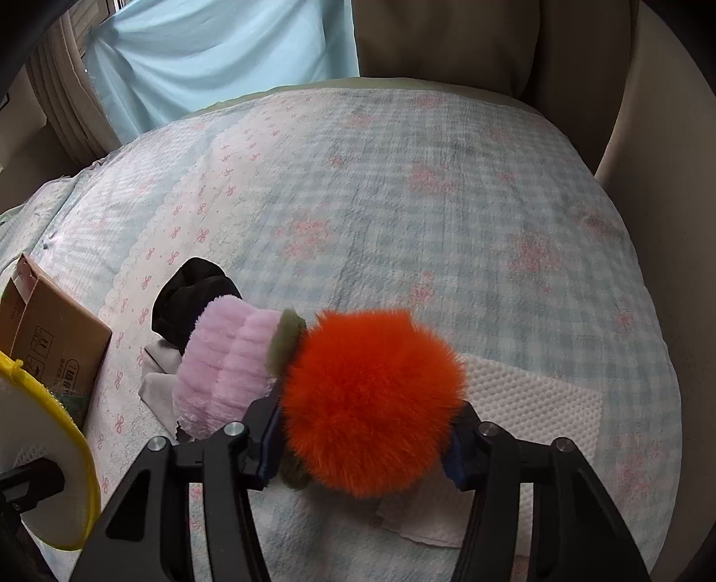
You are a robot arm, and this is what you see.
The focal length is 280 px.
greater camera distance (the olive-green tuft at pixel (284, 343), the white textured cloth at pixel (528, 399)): white textured cloth
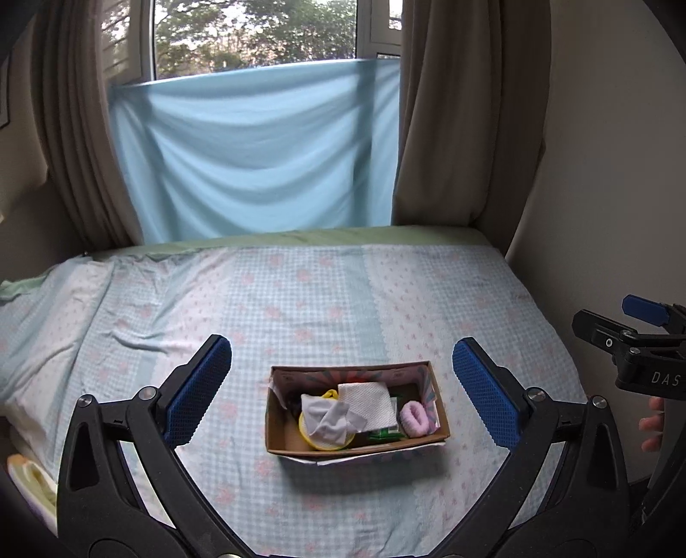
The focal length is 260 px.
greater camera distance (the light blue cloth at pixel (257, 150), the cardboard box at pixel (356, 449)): light blue cloth
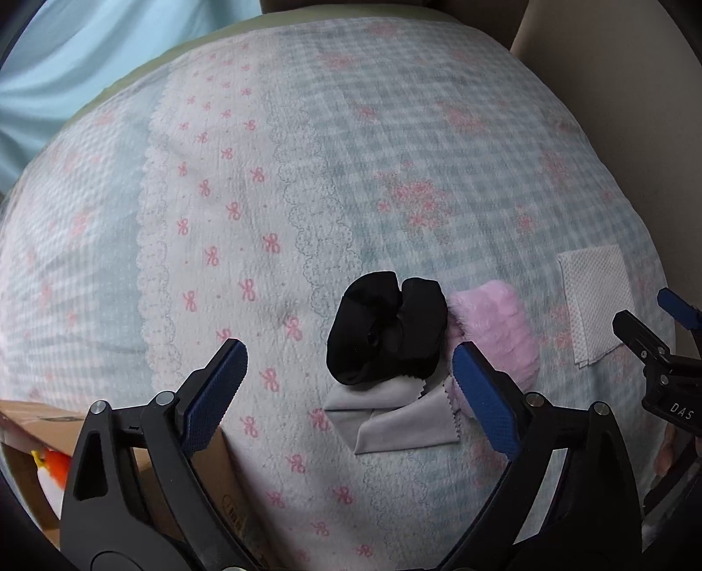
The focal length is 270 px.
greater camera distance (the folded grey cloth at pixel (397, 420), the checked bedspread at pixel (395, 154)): checked bedspread
